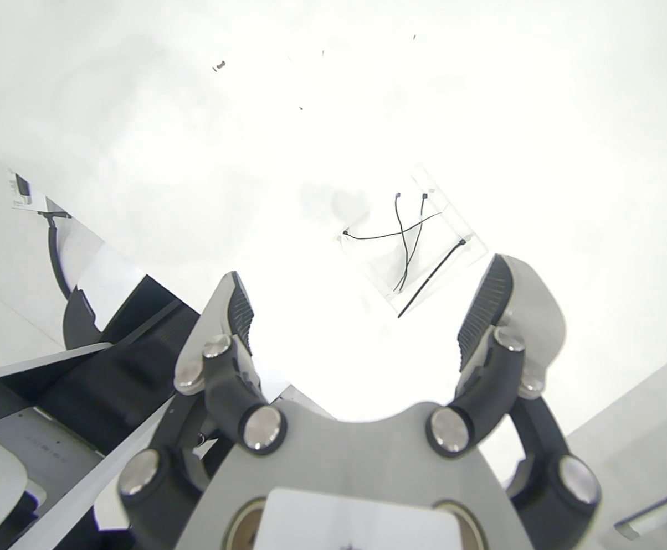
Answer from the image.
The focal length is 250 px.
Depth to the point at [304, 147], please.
22.2 cm.
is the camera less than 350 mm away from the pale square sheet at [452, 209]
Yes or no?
Yes.
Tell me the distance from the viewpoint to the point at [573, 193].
19.6 cm.
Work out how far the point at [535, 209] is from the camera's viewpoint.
20.5 cm.
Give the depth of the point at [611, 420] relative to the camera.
105.4 cm.
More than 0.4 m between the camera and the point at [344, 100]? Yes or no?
No.
